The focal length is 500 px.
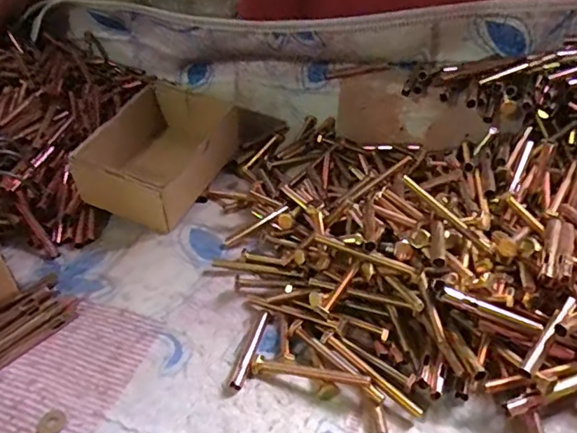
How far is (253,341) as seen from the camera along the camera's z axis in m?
0.47

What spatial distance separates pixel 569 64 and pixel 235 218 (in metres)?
0.43

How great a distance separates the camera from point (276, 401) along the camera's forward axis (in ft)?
1.40

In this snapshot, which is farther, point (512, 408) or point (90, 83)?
point (90, 83)

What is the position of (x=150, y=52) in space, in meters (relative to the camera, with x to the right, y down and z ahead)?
(-0.235, -0.278, 0.855)

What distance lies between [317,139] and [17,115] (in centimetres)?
43.0

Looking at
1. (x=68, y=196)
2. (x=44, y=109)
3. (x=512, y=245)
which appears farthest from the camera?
(x=44, y=109)

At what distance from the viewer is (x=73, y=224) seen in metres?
0.61

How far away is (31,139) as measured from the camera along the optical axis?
2.177ft

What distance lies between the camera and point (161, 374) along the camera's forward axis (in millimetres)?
454

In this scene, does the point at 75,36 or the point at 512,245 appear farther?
the point at 75,36

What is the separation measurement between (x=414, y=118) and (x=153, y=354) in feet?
1.43

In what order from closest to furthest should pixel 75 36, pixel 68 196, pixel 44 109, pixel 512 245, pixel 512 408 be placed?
pixel 512 408
pixel 512 245
pixel 68 196
pixel 44 109
pixel 75 36

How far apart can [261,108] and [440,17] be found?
1.075 feet

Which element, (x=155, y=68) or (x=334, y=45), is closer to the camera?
(x=334, y=45)

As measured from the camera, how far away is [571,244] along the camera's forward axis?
44.7 centimetres

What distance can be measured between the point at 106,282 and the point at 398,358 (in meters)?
0.32

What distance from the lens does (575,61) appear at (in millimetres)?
567

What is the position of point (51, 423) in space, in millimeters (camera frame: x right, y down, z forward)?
(-196, 171, 414)

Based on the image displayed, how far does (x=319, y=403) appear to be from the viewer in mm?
425

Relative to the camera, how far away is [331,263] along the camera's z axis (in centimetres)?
48.7

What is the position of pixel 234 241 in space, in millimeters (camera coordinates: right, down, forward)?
(-61, 28, 575)

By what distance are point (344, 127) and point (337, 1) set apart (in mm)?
249
